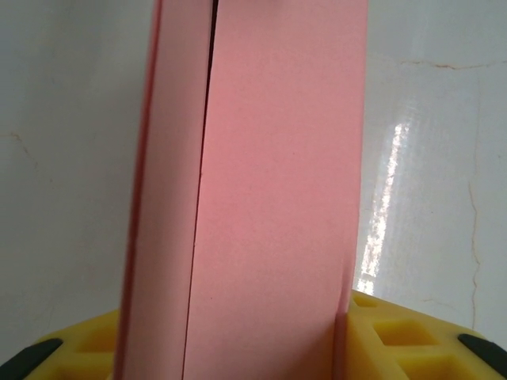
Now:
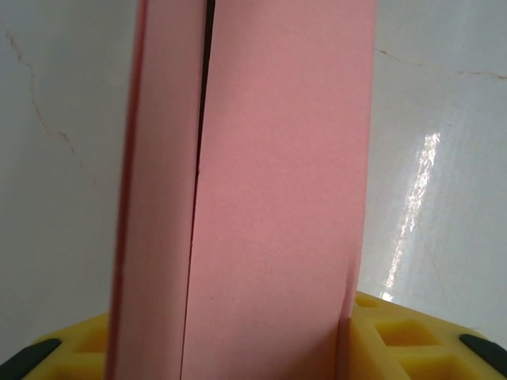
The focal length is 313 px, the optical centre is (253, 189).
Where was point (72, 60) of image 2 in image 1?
[25, 58]
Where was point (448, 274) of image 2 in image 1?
[416, 267]
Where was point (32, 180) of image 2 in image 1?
out of view
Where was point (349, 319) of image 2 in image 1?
on the gripper
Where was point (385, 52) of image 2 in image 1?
hidden
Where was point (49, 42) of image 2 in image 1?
out of view
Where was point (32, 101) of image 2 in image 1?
out of view
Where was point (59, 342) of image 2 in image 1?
on the gripper
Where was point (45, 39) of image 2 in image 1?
out of view
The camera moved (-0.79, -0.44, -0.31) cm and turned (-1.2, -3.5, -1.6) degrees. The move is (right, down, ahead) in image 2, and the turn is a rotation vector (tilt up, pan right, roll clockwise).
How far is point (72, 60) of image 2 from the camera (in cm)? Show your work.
In image 1: (25, 58)
Lens distortion: small
With the camera's turn undone = (25, 58) rotated by (1.2, 3.5, 1.6) degrees = (55, 50)
Parallax in x = 55 − 72 = -17 px
Pixels from centre = 55 − 253 = -198 px
Depth = (focal length × move right − pixels from centre × move ahead) / parallax = (313 × (-0.79) − (-198) × (-0.31)) / (-17) = (-247.27 − 61.38) / (-17) = -308.65 / (-17) = 18.2 cm
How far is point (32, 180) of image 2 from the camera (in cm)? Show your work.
In image 1: out of view, so can't triangulate
Depth by eye ≈ 16.7 cm
